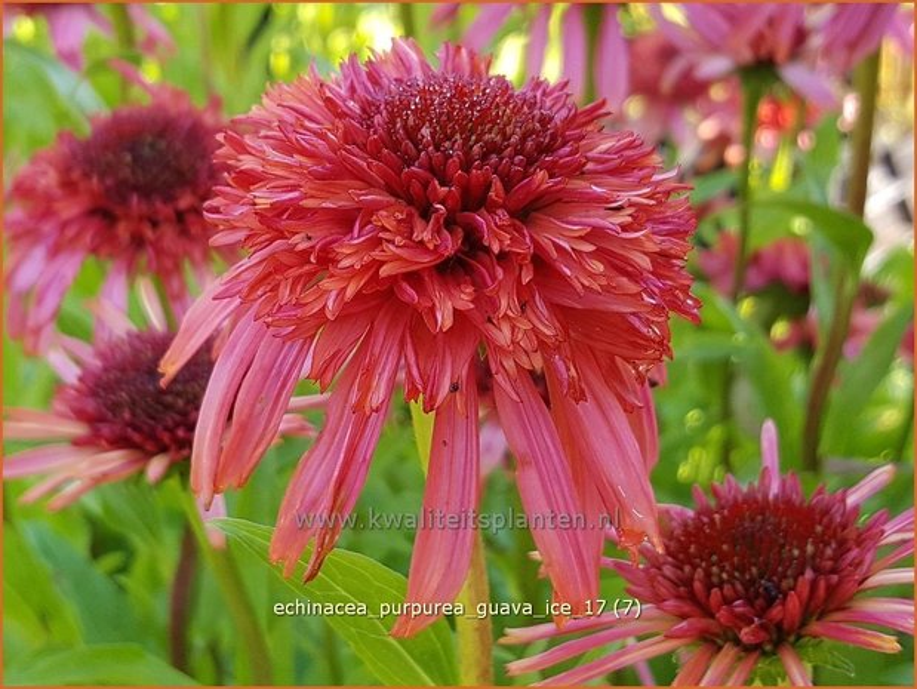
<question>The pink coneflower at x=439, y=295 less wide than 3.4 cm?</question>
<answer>No</answer>
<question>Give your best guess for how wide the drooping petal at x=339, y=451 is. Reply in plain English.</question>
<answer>0.8 cm</answer>
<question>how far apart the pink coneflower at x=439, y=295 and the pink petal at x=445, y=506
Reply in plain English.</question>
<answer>Just about 3.2 cm.</answer>
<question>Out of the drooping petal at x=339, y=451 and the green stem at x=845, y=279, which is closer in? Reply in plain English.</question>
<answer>Going with the drooping petal.</answer>
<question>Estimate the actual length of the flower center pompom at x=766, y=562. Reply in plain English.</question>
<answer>It comes to about 3.5 cm.</answer>
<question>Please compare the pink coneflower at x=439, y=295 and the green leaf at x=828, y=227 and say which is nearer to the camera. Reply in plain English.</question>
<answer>That would be the pink coneflower.</answer>
